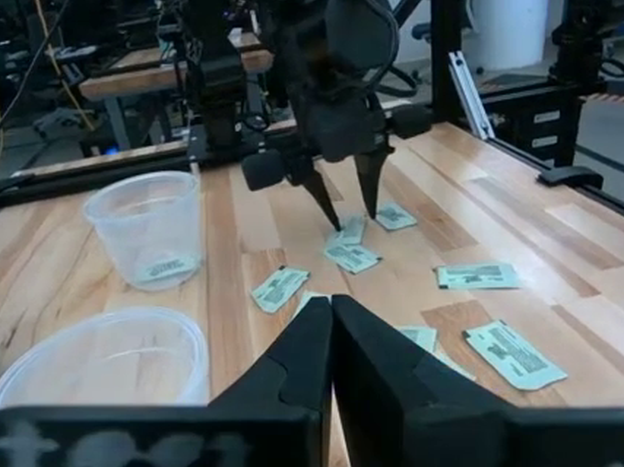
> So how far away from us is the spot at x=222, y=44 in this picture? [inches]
25.5
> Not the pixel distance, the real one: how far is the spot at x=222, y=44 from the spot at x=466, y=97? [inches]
14.6
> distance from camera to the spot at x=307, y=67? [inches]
15.4
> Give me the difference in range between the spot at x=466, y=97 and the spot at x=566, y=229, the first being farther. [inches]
10.8
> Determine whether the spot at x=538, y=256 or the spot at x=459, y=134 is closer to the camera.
spot at x=538, y=256
